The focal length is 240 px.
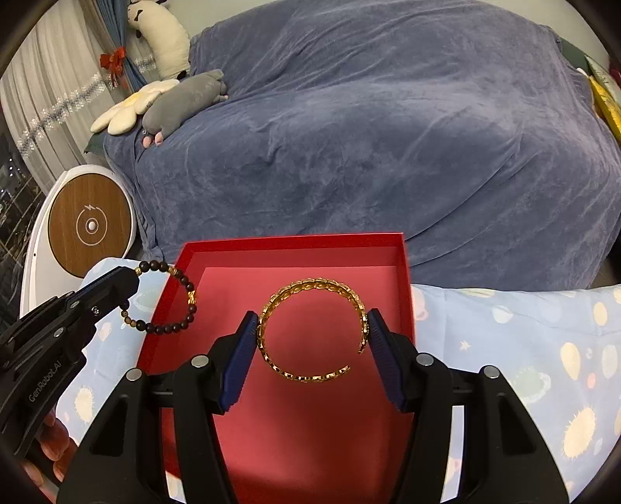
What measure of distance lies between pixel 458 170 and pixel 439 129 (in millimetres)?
110

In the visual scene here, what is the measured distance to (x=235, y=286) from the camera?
0.261 m

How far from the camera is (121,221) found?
825mm

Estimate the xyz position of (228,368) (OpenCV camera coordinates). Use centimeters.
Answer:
(-2.9, 4.1, 7.4)

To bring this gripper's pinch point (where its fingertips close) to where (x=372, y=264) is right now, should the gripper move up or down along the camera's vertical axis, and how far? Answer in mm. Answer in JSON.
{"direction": "up", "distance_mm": 24}

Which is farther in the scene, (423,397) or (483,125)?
(483,125)

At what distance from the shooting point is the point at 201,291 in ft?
0.872

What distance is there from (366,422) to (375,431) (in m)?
0.012

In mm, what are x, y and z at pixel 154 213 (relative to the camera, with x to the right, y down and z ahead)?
(-716, -178, 917)

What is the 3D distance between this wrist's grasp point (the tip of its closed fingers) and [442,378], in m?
0.079

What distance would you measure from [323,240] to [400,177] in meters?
0.426

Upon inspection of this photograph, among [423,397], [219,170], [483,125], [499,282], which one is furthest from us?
[219,170]

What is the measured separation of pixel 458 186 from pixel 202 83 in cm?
106.4

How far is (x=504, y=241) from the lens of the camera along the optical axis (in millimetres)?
512

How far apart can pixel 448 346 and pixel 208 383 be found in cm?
19.0

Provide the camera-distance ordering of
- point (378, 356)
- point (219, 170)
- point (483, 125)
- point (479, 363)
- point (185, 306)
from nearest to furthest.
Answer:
point (378, 356) → point (479, 363) → point (185, 306) → point (483, 125) → point (219, 170)

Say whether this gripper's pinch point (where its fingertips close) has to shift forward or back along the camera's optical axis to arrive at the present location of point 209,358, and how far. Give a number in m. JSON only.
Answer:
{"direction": "back", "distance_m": 0.054}

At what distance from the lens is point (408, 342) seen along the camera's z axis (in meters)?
0.088

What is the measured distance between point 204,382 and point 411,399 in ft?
0.227

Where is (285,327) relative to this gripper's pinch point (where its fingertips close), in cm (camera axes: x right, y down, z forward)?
(-2.6, 3.6, 9.1)

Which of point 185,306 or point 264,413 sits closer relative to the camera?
point 264,413

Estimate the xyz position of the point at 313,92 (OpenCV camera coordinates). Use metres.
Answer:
(0.007, -0.534, 0.673)

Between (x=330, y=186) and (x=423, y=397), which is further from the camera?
(x=330, y=186)

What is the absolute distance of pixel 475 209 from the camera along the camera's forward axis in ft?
1.703

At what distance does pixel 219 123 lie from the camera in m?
0.665

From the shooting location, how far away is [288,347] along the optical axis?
207 mm

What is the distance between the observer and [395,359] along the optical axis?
0.078 metres
